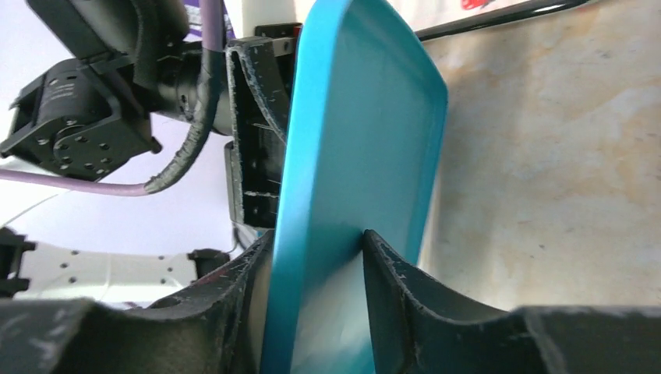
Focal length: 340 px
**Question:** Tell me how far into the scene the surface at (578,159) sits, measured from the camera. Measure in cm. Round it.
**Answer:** Around 17 centimetres

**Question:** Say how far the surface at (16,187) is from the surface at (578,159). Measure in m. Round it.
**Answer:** Around 0.36 metres

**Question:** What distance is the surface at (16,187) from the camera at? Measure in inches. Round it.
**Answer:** Around 10 inches

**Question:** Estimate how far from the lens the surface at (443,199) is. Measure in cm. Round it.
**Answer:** Around 25 centimetres

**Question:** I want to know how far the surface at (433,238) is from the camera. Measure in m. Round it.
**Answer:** Around 0.26 metres

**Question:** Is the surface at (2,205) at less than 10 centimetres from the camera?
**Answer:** No

